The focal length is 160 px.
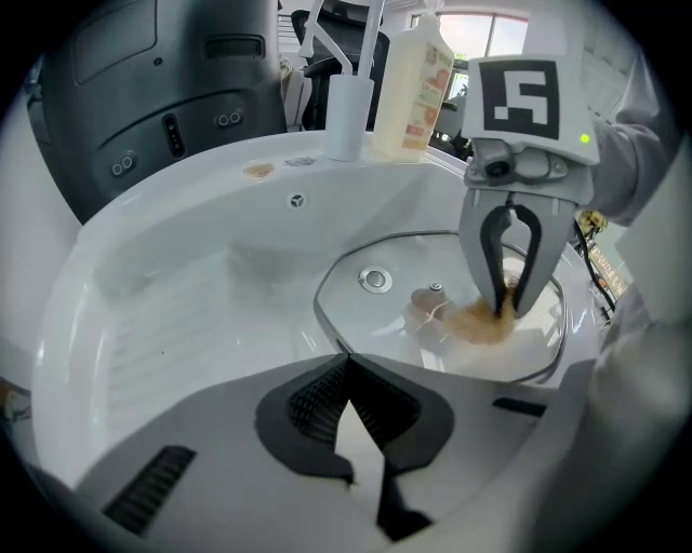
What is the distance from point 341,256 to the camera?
0.291 m

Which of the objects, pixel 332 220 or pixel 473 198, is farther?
pixel 332 220

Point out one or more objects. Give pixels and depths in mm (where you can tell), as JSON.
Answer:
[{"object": "dark grey machine", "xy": [150, 97]}, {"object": "white moulded sink", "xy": [195, 282], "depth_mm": 125}, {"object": "cream plastic bottle", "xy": [416, 86]}, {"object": "round glass pot lid", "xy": [372, 323]}, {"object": "window", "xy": [492, 30]}]

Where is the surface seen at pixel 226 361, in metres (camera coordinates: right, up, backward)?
(-0.085, -0.061, -0.091)

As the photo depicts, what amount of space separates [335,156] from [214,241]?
191mm

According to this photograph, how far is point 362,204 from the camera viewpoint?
251 mm

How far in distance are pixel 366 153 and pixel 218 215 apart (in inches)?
9.14

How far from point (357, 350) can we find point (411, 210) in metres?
0.286

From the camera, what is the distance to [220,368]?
8.6 cm

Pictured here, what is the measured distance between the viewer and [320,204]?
21.2cm

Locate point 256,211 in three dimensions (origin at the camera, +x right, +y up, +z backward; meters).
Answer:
(-0.105, 0.075, -0.169)

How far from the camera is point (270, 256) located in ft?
0.693

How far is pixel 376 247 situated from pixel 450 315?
21.5cm

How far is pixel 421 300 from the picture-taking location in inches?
8.58

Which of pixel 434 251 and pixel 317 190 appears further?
pixel 434 251

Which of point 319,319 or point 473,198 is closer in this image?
point 473,198

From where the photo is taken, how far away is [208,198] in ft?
0.436

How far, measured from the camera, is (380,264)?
30.5 centimetres
